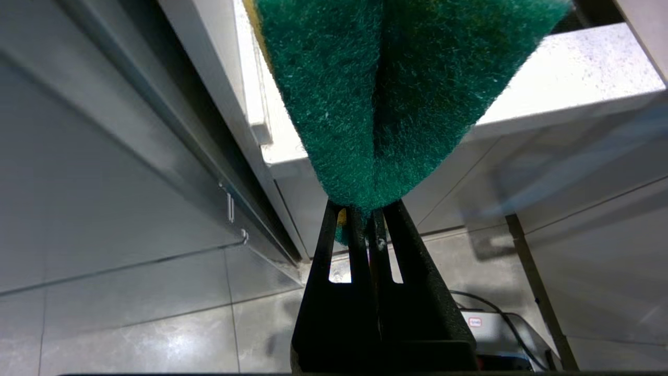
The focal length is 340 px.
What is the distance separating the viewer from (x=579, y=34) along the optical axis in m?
0.446

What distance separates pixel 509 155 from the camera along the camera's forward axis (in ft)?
1.962

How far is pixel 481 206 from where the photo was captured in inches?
35.75

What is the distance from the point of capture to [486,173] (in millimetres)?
666

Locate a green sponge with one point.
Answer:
[386, 94]

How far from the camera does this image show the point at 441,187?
0.667 m

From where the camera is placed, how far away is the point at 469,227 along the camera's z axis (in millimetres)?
1203

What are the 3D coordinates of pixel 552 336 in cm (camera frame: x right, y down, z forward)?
(69.6, 46.0, 108.1)

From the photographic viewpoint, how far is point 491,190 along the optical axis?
0.790 meters

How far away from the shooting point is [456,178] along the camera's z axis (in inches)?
25.40
